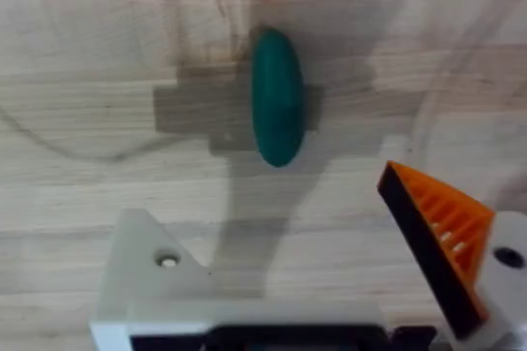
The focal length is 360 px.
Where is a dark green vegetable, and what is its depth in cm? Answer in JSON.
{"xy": [277, 95], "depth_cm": 21.1}
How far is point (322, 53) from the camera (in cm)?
23.1
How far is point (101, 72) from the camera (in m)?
0.237
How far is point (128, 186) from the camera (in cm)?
27.9
